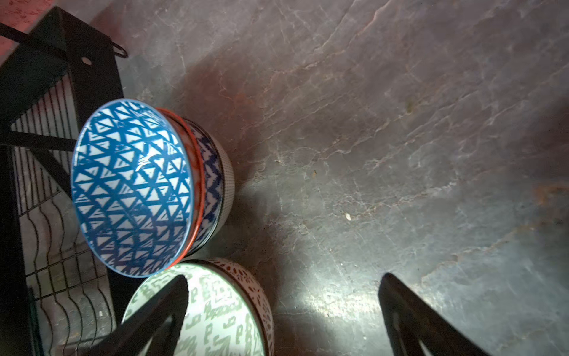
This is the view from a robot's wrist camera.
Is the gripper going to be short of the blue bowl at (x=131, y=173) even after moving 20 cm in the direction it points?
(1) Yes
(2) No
(2)

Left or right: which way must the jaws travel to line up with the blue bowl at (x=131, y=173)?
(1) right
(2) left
(2)

